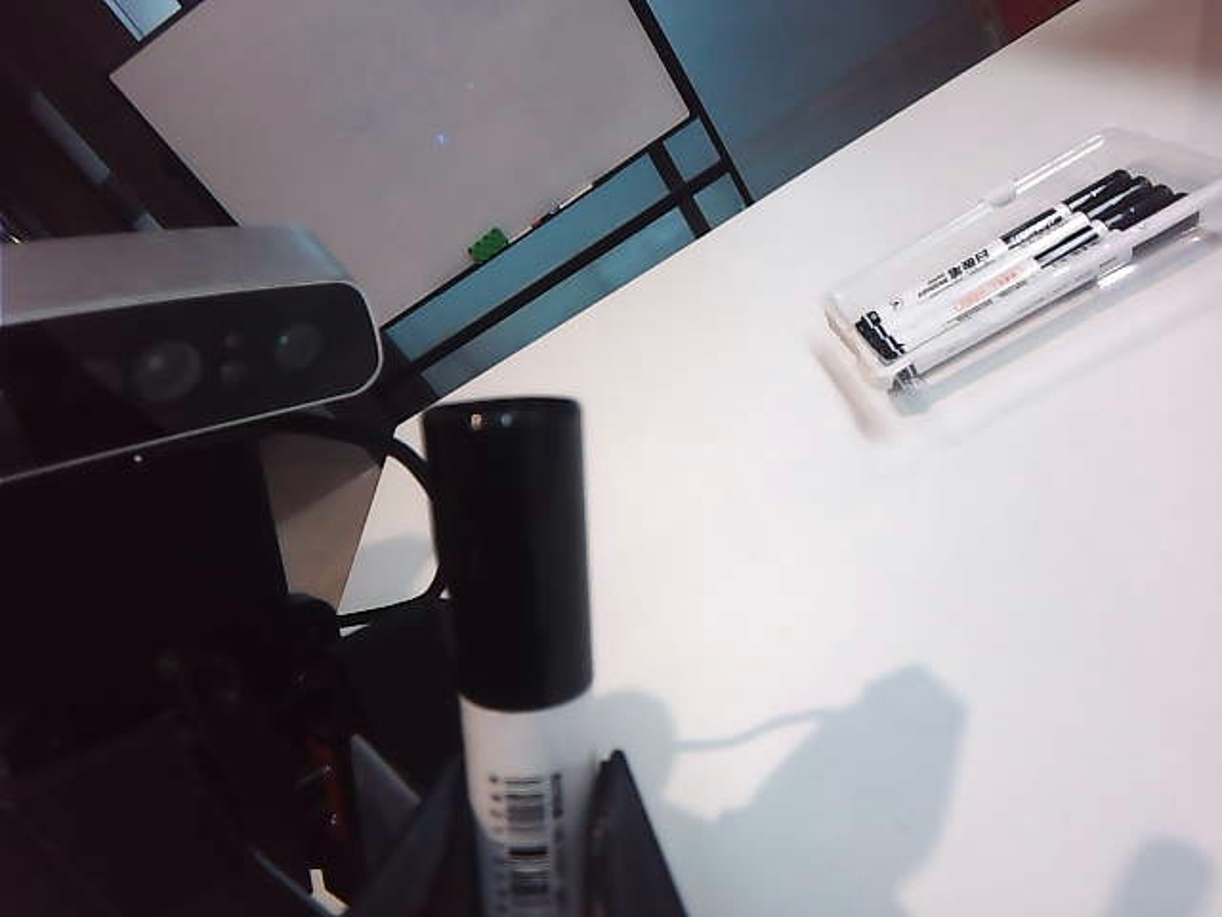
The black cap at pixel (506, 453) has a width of 1.4 centimeters.
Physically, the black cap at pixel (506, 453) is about 3.0 centimeters in length.
